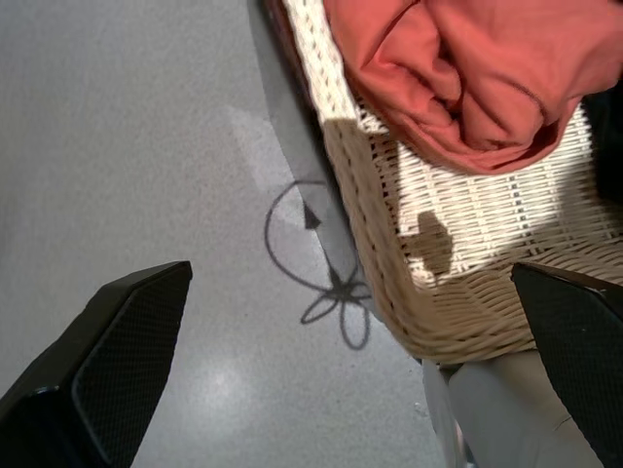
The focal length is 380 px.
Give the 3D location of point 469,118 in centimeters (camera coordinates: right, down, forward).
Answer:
(7.7, -5.7, 18.3)

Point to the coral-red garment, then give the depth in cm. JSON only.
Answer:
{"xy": [458, 78], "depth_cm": 17.6}

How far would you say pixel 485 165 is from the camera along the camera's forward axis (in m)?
0.205

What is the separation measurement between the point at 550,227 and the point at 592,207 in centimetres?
2.9

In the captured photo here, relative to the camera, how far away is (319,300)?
23.98 inches

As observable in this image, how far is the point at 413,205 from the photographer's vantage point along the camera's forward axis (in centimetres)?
23.1

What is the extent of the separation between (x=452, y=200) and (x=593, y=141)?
0.307 feet

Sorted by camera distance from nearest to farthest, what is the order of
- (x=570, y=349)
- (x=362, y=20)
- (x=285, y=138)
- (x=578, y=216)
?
(x=570, y=349) → (x=362, y=20) → (x=578, y=216) → (x=285, y=138)

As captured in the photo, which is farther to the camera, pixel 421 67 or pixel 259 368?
pixel 259 368

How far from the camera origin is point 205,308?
25.03 inches

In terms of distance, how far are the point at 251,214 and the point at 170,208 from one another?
137 millimetres

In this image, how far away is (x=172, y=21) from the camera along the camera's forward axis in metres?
0.594

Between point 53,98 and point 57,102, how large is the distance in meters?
0.011

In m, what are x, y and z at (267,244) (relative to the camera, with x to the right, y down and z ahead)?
(-0.067, 0.011, 0.614)

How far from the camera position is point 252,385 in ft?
2.073

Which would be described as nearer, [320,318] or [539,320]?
[539,320]

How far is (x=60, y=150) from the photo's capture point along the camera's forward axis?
64.6 cm

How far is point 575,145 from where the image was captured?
0.231m
